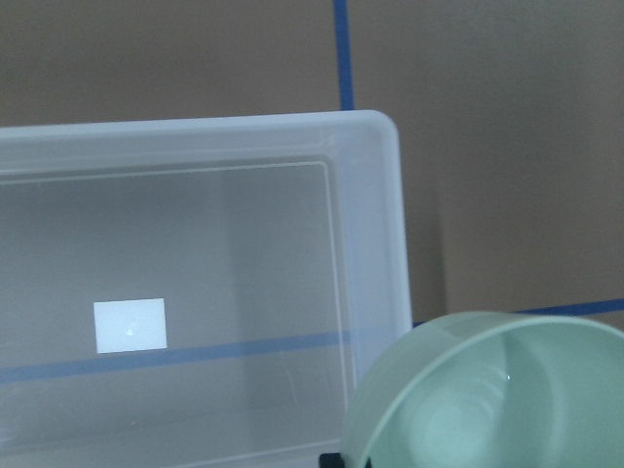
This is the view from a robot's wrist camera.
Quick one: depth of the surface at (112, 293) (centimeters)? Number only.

30.4

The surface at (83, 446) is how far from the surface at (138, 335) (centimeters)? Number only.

8.4

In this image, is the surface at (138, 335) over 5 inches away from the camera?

Yes.

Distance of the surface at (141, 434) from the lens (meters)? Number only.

0.314

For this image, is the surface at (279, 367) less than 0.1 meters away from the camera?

No.

